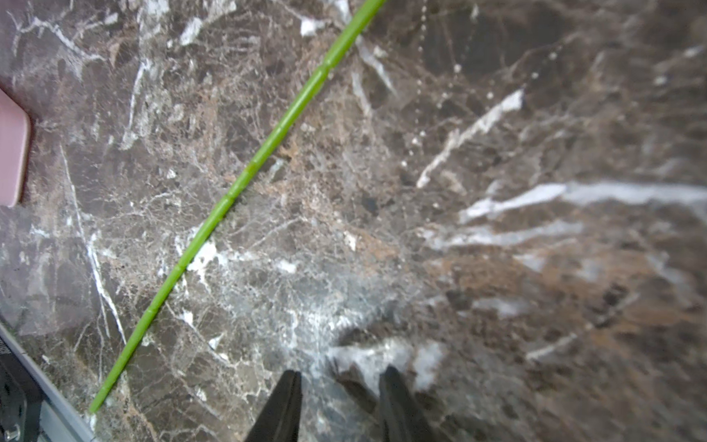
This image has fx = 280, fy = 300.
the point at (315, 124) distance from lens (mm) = 114
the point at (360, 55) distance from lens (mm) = 106
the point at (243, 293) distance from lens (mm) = 127
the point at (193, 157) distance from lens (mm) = 144
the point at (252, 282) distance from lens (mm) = 125
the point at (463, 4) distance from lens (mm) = 92
